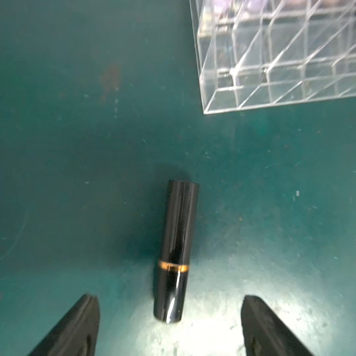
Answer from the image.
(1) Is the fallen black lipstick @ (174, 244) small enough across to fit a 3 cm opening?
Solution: yes
